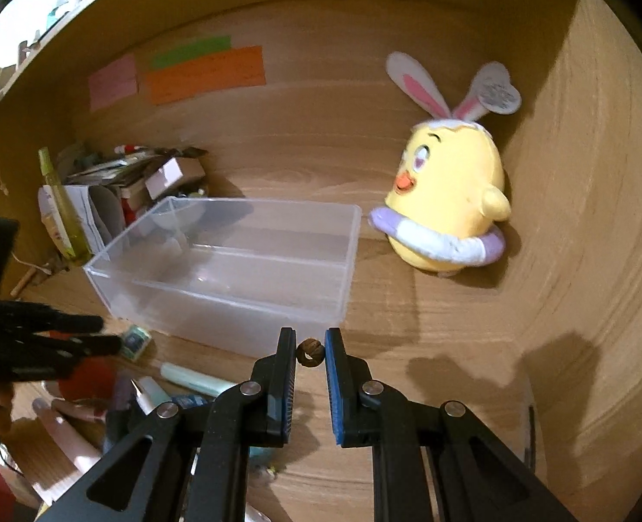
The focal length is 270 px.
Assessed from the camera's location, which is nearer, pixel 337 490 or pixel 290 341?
pixel 290 341

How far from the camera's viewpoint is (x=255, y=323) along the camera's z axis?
178 millimetres

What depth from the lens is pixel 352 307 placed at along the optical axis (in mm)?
265

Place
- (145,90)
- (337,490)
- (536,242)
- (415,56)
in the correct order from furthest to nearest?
1. (145,90)
2. (415,56)
3. (536,242)
4. (337,490)

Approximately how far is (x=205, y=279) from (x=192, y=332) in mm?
98

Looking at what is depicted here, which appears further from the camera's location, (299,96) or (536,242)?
(299,96)

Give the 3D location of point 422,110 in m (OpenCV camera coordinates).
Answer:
(0.141, -0.207, 0.306)

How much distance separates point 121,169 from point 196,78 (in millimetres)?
178

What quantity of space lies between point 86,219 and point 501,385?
1.830 ft

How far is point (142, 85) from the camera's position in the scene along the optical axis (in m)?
0.308

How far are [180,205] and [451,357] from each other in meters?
0.361

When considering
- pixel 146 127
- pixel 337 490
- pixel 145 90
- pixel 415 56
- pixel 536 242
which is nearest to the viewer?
pixel 337 490

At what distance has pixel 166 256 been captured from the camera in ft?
1.030

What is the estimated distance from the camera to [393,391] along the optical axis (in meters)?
0.075

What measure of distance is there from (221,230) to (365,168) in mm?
222

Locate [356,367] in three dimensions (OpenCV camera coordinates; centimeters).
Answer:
(1.4, 4.0, 9.4)

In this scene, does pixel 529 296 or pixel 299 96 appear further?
pixel 299 96

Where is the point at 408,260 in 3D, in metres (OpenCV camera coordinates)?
(0.097, -0.001, 0.287)

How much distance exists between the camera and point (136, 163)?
308mm

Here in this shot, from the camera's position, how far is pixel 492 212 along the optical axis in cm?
18.1

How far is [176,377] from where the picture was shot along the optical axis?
0.591ft

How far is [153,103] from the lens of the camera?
33.0 centimetres

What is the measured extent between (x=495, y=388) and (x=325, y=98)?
39.0cm
